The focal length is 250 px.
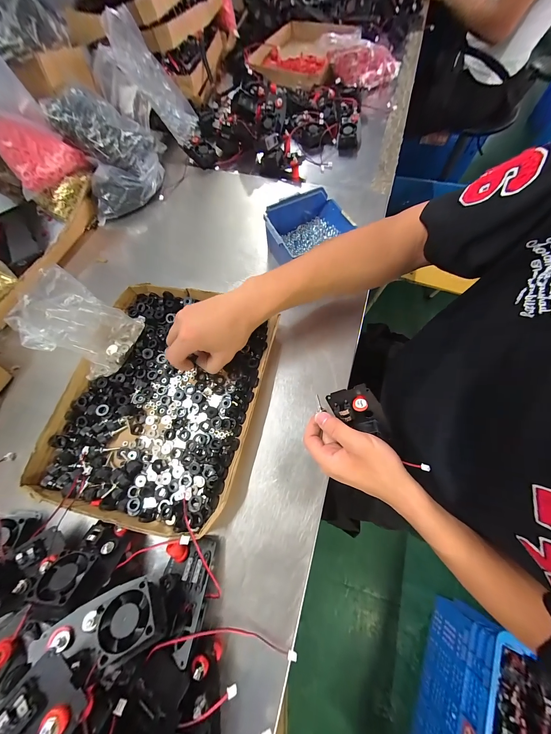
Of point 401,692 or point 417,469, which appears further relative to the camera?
point 401,692

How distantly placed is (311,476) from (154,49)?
3.432 ft

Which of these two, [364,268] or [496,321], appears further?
[364,268]

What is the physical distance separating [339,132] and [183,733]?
937 mm

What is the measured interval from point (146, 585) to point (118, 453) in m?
0.161

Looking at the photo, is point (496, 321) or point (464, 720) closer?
point (496, 321)

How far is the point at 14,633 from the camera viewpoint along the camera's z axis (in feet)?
0.685

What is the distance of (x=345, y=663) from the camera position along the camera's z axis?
0.834 meters

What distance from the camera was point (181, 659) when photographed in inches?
8.66

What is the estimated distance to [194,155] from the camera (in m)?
0.565

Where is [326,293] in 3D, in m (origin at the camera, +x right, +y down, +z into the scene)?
(0.067, -0.096, 0.331)

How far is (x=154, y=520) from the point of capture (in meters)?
0.287

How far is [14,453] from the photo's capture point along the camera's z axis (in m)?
0.333

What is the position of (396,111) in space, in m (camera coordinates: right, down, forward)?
(0.292, -0.617, 0.613)

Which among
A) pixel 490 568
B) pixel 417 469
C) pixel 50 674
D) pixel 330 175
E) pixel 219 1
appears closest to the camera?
pixel 50 674

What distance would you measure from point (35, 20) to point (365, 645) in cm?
171.8

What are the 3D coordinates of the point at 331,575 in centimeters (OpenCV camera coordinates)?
(21.0, 78.6, 91.9)

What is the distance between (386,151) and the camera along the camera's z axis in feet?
1.845

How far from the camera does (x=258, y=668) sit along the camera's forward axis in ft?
0.792

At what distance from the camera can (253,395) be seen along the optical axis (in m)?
0.334

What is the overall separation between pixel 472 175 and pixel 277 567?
1.841 m

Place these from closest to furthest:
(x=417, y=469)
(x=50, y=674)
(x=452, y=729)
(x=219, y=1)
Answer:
(x=50, y=674) < (x=417, y=469) < (x=452, y=729) < (x=219, y=1)

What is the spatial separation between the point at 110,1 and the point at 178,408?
0.878 m
